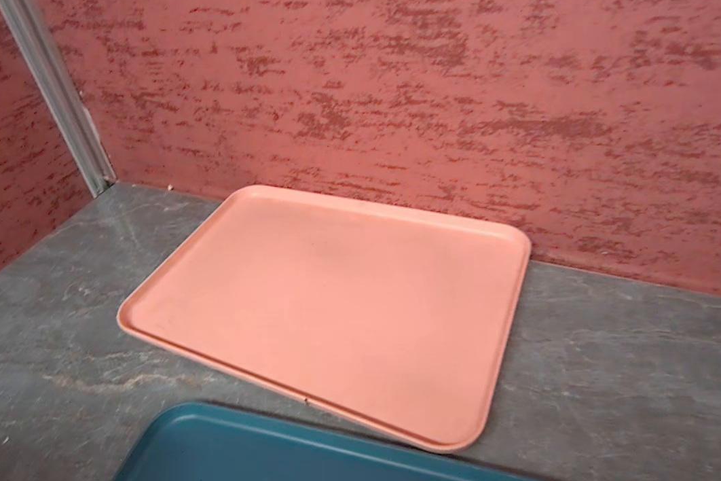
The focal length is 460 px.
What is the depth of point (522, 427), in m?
0.35
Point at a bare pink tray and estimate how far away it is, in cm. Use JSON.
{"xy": [351, 304], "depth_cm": 46.0}
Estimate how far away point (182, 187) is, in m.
0.72
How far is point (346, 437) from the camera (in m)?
0.35
